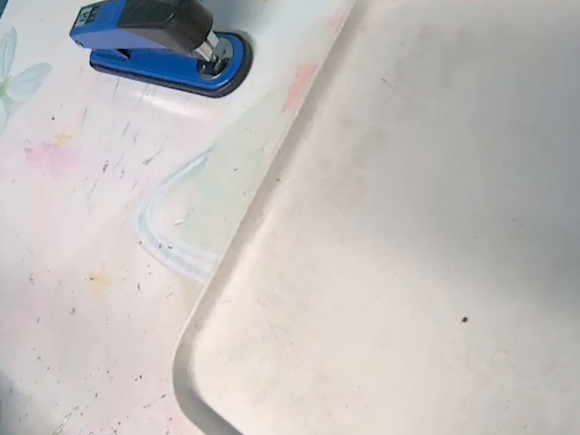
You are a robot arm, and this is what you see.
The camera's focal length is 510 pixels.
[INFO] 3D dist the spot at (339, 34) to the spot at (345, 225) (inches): 4.3
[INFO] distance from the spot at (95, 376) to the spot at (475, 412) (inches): 9.2
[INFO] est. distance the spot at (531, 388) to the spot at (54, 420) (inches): 11.4
